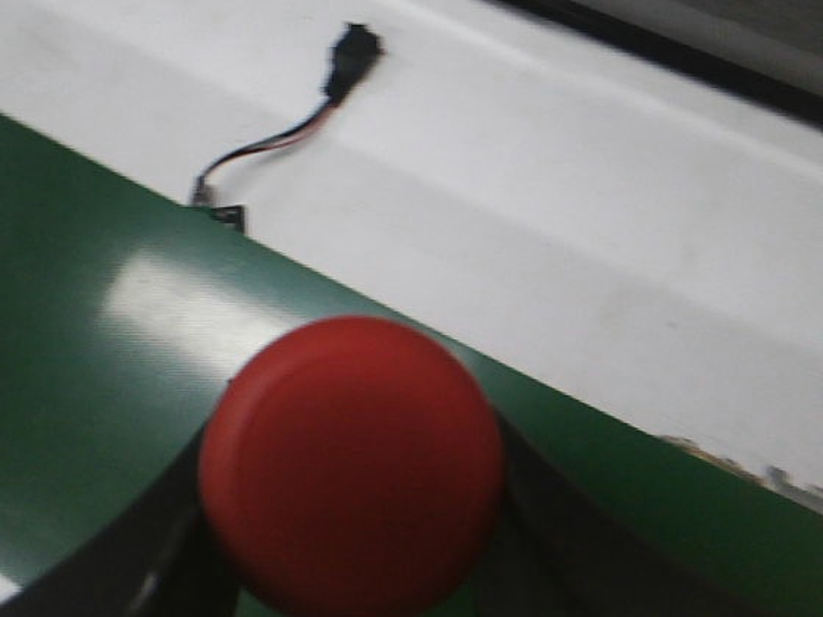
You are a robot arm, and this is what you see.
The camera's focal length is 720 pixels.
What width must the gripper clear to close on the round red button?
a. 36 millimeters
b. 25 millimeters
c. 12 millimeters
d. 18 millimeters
a

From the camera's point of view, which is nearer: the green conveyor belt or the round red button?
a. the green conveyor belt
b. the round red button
b

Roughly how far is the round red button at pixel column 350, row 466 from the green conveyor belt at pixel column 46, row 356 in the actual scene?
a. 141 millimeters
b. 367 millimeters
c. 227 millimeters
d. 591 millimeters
c

